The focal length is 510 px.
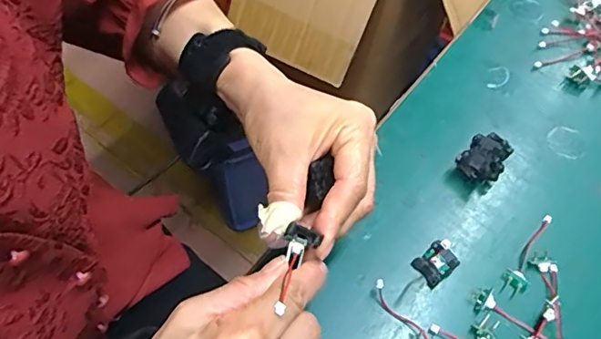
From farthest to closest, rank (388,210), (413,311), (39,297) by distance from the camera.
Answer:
(388,210) → (413,311) → (39,297)

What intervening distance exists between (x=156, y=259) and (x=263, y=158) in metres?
0.239

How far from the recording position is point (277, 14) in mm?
546

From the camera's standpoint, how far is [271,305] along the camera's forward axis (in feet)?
0.750

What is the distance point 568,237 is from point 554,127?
92mm

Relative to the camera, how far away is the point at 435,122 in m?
0.397

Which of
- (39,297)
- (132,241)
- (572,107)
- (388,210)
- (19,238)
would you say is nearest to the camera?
(19,238)

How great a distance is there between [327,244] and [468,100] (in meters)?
0.203

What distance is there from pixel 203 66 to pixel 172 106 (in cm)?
4.6

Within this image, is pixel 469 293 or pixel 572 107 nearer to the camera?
pixel 469 293

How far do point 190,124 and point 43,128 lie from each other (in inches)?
4.76

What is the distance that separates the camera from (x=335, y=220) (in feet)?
0.894

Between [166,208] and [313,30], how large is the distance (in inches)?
9.37

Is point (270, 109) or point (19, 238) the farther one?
point (270, 109)

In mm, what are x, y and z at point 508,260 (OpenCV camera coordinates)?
(137, 59, 337)

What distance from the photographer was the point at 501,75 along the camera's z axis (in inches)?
16.50

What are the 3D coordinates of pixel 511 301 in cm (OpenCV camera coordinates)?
(13.2, 8.3, 32.2)

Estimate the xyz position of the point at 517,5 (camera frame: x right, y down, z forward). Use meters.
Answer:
(0.194, -0.146, 0.459)

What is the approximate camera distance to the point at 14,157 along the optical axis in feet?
0.764

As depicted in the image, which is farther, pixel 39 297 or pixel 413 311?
pixel 413 311

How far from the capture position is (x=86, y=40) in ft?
1.365

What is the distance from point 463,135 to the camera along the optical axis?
39.0cm

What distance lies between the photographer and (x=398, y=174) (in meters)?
0.370
